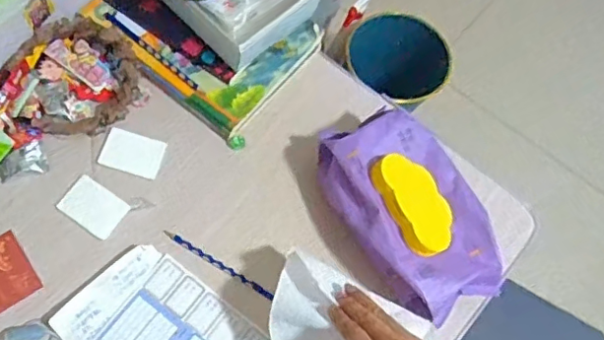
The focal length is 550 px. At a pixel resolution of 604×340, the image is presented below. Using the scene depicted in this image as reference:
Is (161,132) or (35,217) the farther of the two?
(161,132)

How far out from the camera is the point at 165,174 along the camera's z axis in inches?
25.07

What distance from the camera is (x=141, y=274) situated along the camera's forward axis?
584 mm

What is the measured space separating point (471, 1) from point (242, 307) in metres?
1.910

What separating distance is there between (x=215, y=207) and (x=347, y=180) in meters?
0.149

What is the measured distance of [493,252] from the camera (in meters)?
0.632

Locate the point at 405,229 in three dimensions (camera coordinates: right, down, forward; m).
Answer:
(0.101, 0.064, 0.609)

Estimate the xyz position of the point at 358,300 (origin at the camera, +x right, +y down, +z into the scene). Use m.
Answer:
(0.050, 0.127, 0.549)

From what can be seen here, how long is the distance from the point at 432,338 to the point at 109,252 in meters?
0.363

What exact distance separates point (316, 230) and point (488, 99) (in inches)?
66.73

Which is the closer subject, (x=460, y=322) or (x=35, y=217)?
(x=35, y=217)

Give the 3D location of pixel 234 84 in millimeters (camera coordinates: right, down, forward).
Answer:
(-86, -103, 686)

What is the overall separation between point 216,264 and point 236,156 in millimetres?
136

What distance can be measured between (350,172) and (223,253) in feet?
0.536

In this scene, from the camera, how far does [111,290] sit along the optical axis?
0.569 m

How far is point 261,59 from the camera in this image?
28.15 inches

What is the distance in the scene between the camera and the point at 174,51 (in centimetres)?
68.7

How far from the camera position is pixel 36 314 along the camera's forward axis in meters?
0.541

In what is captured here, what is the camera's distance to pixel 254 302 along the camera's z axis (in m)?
0.597

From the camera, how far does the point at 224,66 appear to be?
68.4 cm
